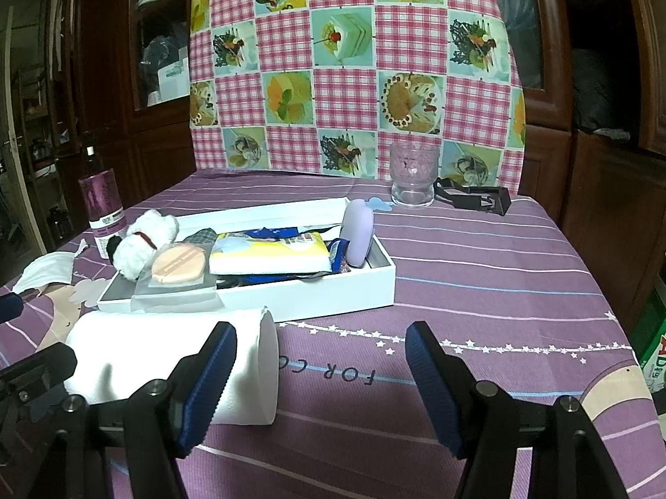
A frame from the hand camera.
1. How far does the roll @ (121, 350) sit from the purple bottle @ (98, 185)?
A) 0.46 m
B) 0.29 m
B) 0.29 m
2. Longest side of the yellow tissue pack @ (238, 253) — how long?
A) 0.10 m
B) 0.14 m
A) 0.10 m
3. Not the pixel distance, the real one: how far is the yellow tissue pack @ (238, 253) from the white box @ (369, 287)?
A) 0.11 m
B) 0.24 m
A) 0.11 m
